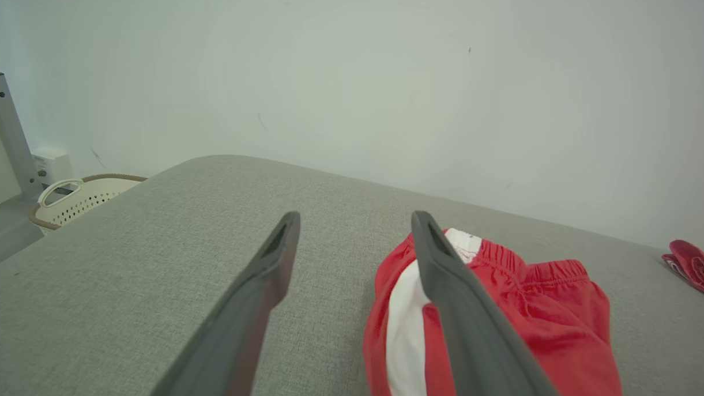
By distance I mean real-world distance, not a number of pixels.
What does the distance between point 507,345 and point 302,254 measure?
22.9 cm

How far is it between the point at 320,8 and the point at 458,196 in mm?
474

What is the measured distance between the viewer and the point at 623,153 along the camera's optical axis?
556mm

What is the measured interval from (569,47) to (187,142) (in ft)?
2.650

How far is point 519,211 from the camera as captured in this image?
63.3cm

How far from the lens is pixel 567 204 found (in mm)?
615

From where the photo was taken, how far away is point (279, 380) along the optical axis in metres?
0.179

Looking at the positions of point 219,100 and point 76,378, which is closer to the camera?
point 76,378

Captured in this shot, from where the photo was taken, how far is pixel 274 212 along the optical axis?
32.5cm

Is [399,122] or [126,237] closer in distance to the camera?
[126,237]

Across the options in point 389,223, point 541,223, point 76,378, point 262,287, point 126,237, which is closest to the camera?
point 262,287

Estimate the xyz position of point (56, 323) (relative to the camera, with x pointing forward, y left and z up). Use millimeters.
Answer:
(184, 207, -88)

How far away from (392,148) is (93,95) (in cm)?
70.0

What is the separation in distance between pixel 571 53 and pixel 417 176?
0.360 metres

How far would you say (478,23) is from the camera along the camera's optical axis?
49.2cm

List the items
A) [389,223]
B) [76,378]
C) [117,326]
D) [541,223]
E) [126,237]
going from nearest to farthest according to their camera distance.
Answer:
[76,378]
[117,326]
[126,237]
[389,223]
[541,223]

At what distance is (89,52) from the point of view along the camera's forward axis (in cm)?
57.5

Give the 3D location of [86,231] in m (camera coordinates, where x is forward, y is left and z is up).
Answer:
(0.263, 0.260, -0.033)

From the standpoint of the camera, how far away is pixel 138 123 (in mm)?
634

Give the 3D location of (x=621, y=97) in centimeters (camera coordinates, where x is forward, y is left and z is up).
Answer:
(51.5, -51.5, 19.2)

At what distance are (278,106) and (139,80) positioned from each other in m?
0.318

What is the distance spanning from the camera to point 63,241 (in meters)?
0.249

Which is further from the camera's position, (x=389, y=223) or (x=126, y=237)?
(x=389, y=223)
